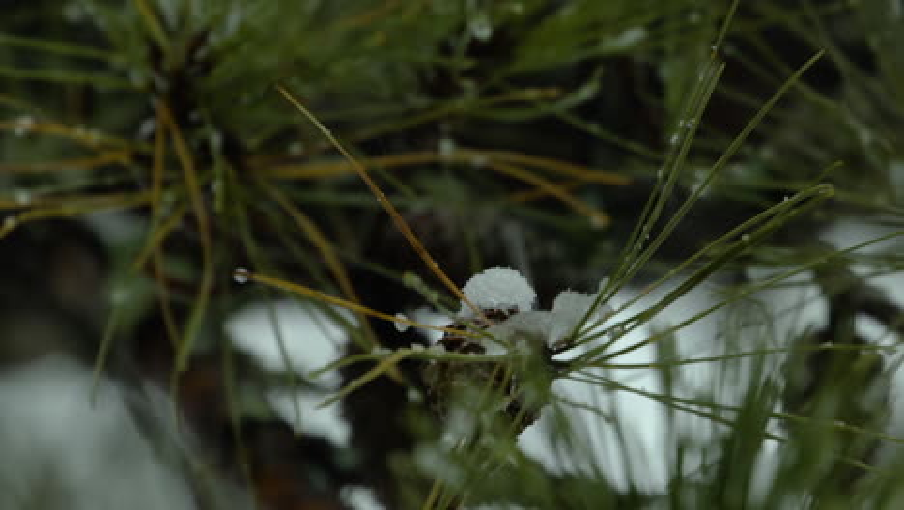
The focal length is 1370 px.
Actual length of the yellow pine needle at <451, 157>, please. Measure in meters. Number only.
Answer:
0.099
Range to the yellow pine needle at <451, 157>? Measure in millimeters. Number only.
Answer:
362
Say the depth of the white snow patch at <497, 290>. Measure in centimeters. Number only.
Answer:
26.9
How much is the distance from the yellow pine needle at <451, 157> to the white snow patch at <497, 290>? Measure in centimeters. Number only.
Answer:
10.0
